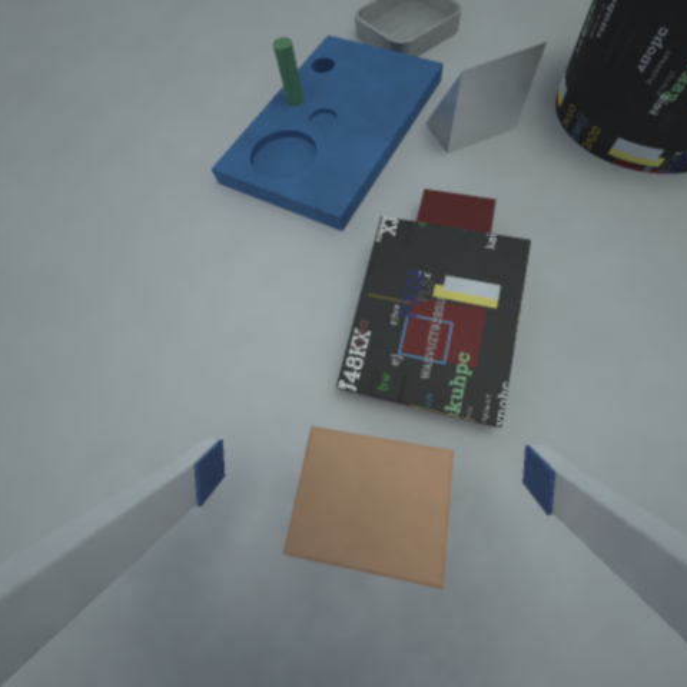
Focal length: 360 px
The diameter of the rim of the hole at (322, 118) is 2 centimetres.
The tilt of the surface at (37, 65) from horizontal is 0 degrees.
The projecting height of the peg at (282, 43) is 4 centimetres.
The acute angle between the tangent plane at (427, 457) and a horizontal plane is 1 degree.
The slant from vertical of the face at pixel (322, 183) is 90 degrees.
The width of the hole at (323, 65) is 2 centimetres.
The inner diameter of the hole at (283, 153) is 5 centimetres.
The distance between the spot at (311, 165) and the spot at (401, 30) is 18 centimetres.
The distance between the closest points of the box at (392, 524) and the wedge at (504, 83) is 22 centimetres.
